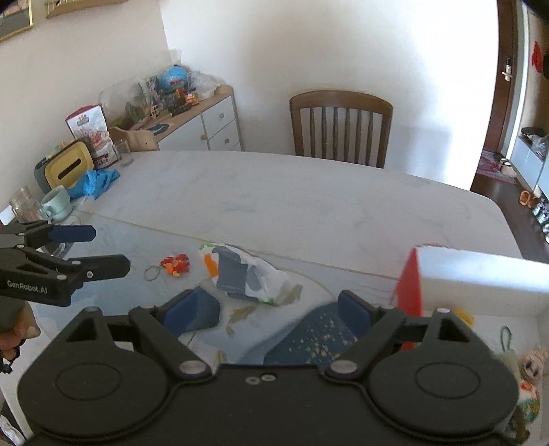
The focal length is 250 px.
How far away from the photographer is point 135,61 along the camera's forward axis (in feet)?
2.922

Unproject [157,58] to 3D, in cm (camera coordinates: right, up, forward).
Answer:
(-58.1, 91.4, 100.8)

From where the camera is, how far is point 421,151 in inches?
40.92

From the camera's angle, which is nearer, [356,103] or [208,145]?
[356,103]

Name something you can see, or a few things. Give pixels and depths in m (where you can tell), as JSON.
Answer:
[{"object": "mug", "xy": [57, 203], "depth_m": 0.506}, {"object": "packet", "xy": [240, 270], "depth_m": 0.299}, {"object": "blue cloth", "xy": [97, 181], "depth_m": 0.601}, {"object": "glass", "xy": [22, 202]}, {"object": "sideboard", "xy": [192, 120], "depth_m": 0.923}, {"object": "yellow tissue box", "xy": [69, 164], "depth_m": 0.600}]

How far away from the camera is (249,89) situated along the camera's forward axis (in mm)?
1129

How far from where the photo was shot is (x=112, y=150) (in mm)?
715

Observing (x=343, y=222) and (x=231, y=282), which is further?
(x=343, y=222)

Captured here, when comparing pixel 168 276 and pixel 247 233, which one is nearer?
pixel 168 276

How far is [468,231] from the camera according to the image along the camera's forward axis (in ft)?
1.175

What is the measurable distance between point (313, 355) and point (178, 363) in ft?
0.800

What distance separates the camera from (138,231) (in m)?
0.460

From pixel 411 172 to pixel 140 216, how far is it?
1.223 meters

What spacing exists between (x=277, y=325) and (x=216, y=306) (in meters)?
0.086

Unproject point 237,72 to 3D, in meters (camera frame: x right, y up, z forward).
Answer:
(-0.154, 0.801, 1.080)

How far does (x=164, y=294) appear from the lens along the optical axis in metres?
0.346

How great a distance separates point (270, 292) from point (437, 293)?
0.660 ft

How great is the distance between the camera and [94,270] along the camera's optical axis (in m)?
0.152
